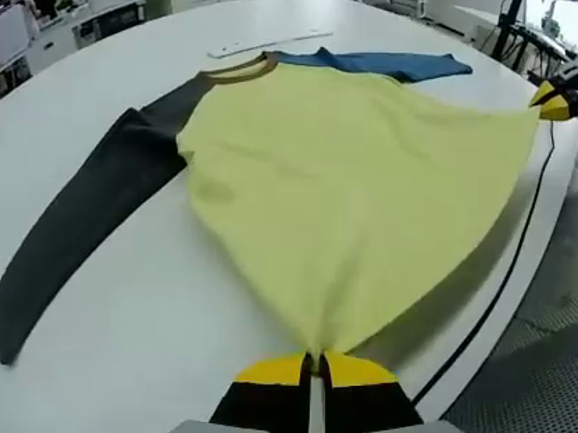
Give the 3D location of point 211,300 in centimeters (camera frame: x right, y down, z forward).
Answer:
(-5.5, 5.8, 19.6)

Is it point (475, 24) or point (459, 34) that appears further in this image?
point (459, 34)

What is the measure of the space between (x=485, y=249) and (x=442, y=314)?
0.085m

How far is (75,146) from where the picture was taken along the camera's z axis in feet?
1.047

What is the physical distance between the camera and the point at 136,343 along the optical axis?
6.80 inches

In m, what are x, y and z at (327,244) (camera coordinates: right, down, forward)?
(0.025, 0.019, 0.192)

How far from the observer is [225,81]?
394 mm

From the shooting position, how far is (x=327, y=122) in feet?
1.021

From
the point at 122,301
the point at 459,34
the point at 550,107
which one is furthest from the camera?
the point at 459,34

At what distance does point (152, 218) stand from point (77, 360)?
139 millimetres

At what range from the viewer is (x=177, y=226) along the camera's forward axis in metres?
0.236

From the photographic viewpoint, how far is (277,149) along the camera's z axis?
0.277 m

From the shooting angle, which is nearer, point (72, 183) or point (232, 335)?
point (232, 335)

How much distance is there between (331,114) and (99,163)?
0.279 m

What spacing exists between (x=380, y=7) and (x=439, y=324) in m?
3.861

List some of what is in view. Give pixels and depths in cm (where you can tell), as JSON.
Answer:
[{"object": "white round table", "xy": [63, 350]}, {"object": "long white strip", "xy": [264, 36], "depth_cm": 54.9}, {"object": "black cable", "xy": [509, 268]}]

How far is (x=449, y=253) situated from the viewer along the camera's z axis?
0.182 meters

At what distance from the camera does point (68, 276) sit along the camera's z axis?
7.90 inches
